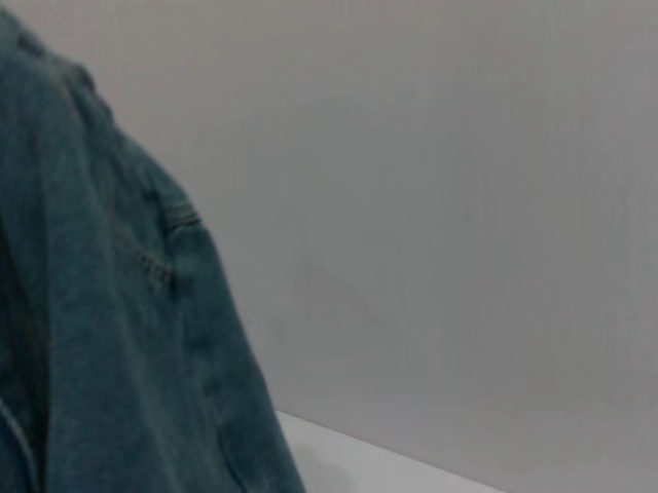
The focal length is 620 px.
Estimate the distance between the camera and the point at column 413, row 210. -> about 15.2 in
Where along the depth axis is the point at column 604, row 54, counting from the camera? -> about 12.0 in
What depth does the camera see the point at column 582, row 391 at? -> about 13.7 in
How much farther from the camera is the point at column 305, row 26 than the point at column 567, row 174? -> about 3.1 in
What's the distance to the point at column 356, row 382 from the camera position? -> about 17.5 in
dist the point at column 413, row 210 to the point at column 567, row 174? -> about 3.7 in
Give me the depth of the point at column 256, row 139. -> about 17.9 in
